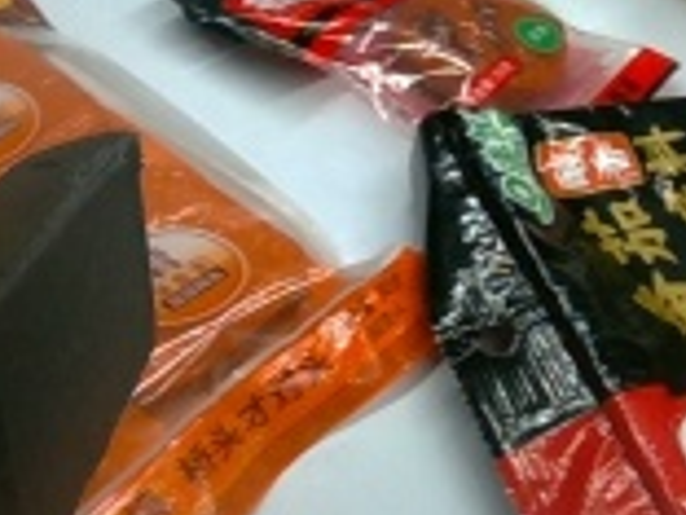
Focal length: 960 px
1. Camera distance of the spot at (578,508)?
20.7 centimetres, roughly.
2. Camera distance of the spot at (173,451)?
21.2 centimetres, roughly.
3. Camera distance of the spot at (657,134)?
28.4 centimetres, roughly.
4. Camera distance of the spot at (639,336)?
23.0 centimetres, roughly.
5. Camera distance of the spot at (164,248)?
23.8 centimetres, roughly.
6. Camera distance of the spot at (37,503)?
7.7 centimetres, roughly.
